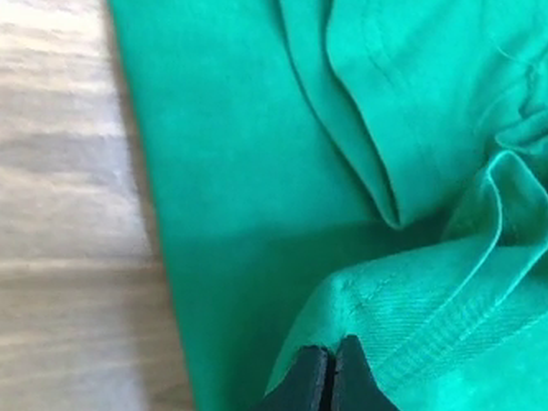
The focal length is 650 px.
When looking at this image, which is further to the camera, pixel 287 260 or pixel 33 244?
pixel 287 260

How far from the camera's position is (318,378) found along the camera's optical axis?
4.40 inches

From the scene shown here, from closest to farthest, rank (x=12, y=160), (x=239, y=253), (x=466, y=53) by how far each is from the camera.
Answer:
(x=12, y=160) < (x=239, y=253) < (x=466, y=53)

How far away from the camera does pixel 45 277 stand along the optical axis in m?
0.188

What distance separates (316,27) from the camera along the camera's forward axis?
208 millimetres

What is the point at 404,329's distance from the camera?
16.4cm

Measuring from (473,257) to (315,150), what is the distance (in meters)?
0.065

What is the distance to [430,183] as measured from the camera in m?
0.227

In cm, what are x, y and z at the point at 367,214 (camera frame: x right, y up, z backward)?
(3.3, -0.3, -22.3)

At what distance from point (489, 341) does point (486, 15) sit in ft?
0.406

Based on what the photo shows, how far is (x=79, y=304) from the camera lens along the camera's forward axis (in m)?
0.192

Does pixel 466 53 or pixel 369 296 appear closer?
pixel 369 296

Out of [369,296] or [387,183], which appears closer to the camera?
[369,296]

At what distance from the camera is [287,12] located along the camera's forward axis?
20.4 cm

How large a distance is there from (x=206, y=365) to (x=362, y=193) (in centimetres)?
7.7

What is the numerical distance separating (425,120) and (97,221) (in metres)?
0.113

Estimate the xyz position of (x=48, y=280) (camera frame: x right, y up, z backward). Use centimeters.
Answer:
(-6.2, -2.1, -18.8)

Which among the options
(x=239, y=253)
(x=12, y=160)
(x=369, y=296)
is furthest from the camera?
(x=239, y=253)

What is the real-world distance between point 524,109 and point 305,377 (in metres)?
0.170

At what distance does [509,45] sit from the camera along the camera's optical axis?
0.239 m

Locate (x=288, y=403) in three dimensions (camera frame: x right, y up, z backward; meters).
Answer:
(0.002, -0.031, -0.100)

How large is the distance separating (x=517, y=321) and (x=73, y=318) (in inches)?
5.05

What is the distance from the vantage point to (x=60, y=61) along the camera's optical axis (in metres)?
0.184
